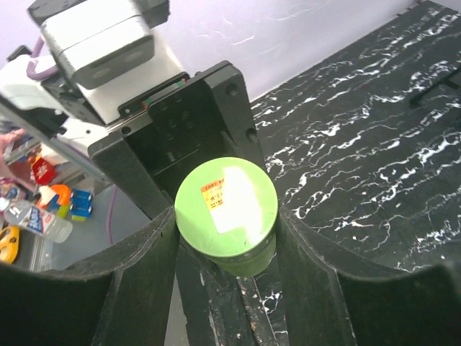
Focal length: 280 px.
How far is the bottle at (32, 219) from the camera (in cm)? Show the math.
Physical size ~ 6.3 cm
Edge pixels: (29, 230), (38, 207)
Size in the image = sqrt((38 - 29)**2 + (230 - 207)**2) = 25 px
Depth = focal length * physical size / size in the image = 280 * 6.3 / 25 = 70.6 cm
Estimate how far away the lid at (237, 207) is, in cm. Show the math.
Physical size ~ 4.8 cm
Edge pixels: (175, 207), (277, 207)
Size in the image = 277 - 175 = 102 px
Depth = focal length * physical size / size in the image = 280 * 4.8 / 102 = 13.2 cm
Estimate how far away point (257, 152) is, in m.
0.189
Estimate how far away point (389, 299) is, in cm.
4.8
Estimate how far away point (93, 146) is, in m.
0.156
